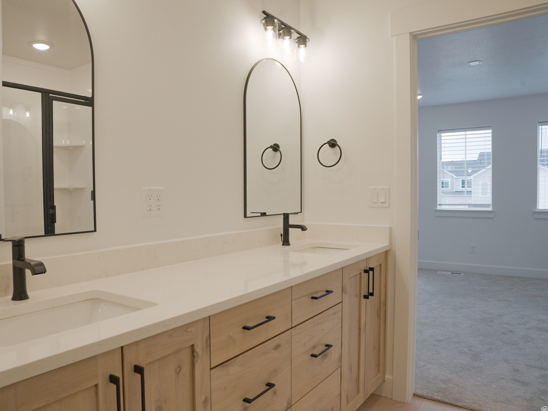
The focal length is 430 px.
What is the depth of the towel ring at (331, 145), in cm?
265.1
